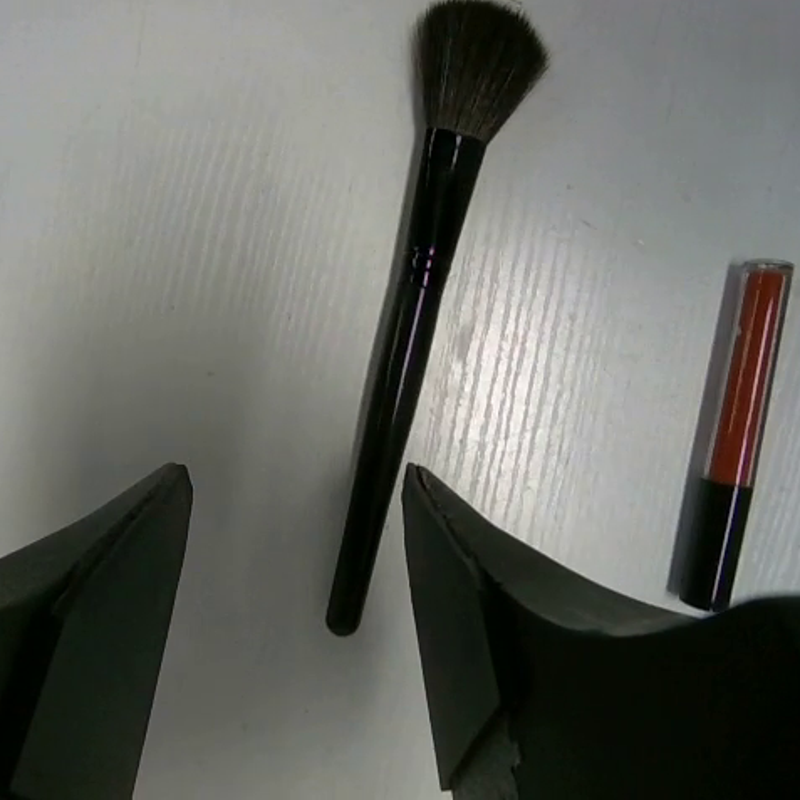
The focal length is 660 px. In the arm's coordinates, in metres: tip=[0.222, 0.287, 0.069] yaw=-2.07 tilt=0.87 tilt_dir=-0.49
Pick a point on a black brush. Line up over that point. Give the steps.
Black brush: pixel (483, 57)
Spot straight below the gripper: (304, 457)
Offset right in the image ≈ 0.051 m
Offset up in the image ≈ 0.115 m
Image right, in the arm's axes = (cos(yaw), sin(yaw)) = (cos(-2.07), sin(-2.07)) = (-0.479, -0.878)
Image up, in the arm's axes = (-sin(yaw), cos(yaw)) = (0.878, -0.479)
Move = offset right · image right + offset up · image up = 0.051 · (-0.479, -0.878) + 0.115 · (0.878, -0.479) = (0.077, -0.100) m
Target = tip + move = (0.222, 0.287) + (0.077, -0.100) = (0.299, 0.187) m
Distance to move = √(0.077² + (-0.100)²) = 0.126 m
Lined up before moving (within 0.02 m)? 0.126 ≥ 0.02, so no
